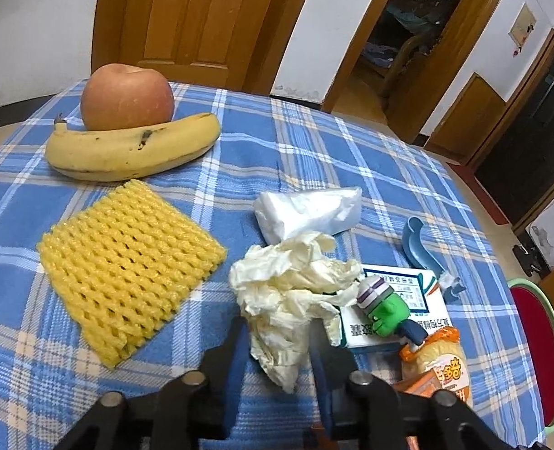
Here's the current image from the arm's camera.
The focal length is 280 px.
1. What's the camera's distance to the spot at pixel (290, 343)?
4.3 inches
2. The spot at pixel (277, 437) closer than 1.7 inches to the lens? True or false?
False
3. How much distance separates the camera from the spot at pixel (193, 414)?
2.3 inches
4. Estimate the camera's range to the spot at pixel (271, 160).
9.1 inches
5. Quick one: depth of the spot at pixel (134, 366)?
4.0 inches
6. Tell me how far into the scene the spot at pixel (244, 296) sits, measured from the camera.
4.4 inches
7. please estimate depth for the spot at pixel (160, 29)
45.4 inches
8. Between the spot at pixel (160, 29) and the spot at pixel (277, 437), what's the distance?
67.3 inches
